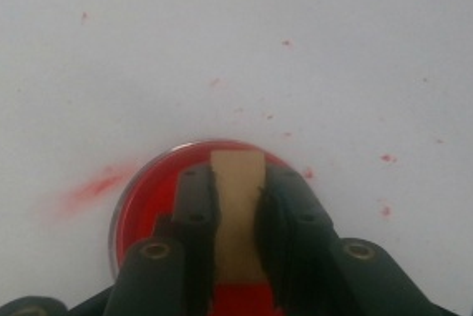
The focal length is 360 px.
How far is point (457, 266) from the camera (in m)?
0.15
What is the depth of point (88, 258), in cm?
13.5
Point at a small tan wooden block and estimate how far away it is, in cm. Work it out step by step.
Pixel: (238, 165)
Edges: (238, 151), (239, 281)
Apparent size = sqrt((239 - 238)**2 + (281 - 151)**2) = 130 px
True size ~ 3.7 cm
Depth = focal length * true size / apparent size = 360 * 3.7 / 130 = 10.2 cm
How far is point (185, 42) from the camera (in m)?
0.18
